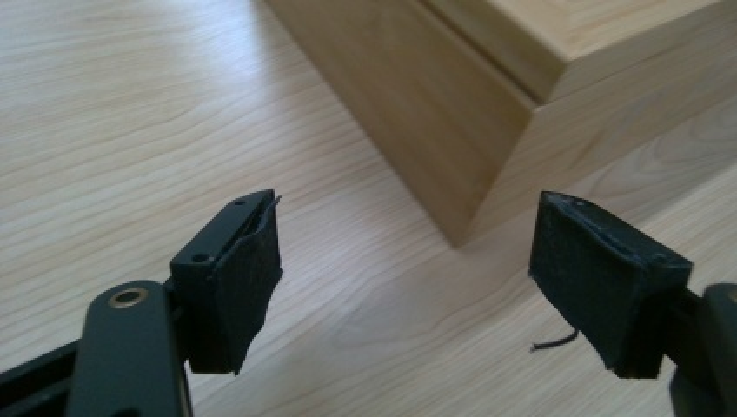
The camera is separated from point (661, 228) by 16.0 centimeters.
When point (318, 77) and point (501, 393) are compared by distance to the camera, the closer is point (501, 393).
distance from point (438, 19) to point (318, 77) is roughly 10.5 centimeters
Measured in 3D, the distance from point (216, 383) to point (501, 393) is 9.4 centimeters.
